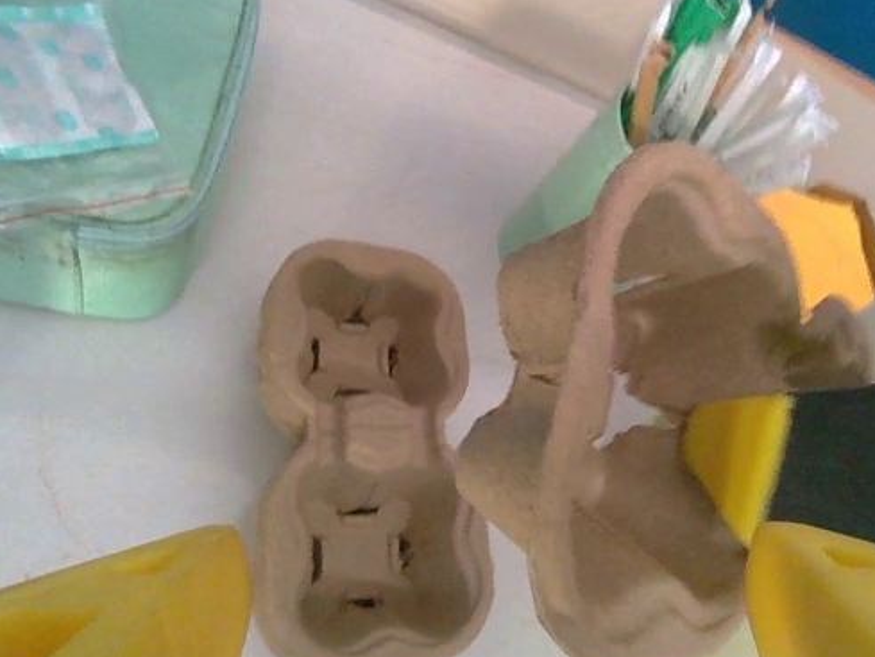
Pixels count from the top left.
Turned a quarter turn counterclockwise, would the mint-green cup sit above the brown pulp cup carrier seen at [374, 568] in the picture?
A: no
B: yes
B: yes
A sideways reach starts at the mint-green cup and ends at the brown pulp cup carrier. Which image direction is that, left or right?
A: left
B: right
A: left
